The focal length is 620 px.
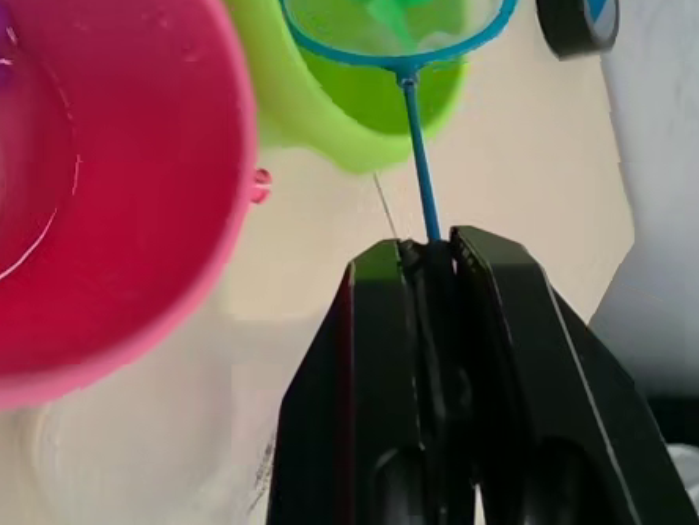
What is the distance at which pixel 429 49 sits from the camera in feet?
0.54

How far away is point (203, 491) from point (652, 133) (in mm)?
614

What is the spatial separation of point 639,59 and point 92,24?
60.0 centimetres

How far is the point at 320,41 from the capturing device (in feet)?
0.54

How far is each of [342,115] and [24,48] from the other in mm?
91

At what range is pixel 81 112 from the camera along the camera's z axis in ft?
0.60

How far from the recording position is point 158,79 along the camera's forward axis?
16.6 cm

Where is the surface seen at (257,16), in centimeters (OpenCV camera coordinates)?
(-2.5, -6.7, 16.7)

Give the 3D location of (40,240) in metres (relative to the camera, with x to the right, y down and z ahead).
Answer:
(-0.088, -0.006, 0.180)

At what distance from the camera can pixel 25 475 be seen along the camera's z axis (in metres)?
0.18

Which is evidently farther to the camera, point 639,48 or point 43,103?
point 639,48

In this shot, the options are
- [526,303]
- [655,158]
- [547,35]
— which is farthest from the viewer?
[655,158]

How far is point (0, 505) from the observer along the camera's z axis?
0.579 feet

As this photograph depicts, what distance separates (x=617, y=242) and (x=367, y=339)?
0.62m

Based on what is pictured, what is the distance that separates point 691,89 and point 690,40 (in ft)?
0.17

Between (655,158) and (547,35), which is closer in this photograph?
(547,35)

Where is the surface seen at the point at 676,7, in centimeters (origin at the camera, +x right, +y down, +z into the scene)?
(31.5, -24.6, 56.2)

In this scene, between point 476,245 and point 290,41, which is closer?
point 476,245

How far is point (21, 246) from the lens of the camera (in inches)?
6.96

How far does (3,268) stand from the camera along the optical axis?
0.570 feet

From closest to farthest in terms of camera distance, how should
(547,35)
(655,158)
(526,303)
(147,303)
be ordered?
1. (526,303)
2. (147,303)
3. (547,35)
4. (655,158)

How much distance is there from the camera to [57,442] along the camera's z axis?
0.608ft
